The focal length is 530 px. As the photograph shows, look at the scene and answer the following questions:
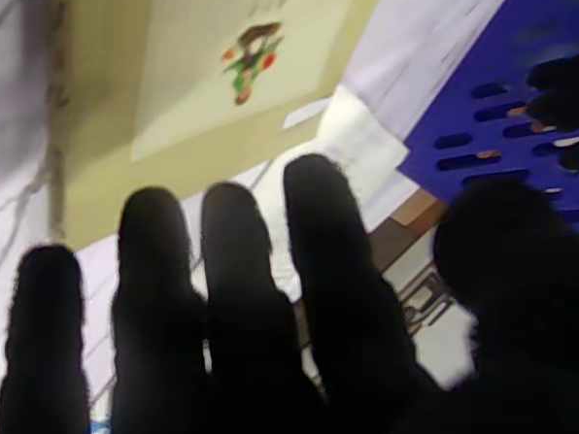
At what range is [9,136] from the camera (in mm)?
136

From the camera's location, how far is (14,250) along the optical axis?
16.5 cm

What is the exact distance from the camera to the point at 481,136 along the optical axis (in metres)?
0.443

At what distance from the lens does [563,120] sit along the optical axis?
1.074 feet

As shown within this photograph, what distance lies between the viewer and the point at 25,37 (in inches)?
4.77

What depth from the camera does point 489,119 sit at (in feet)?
1.439
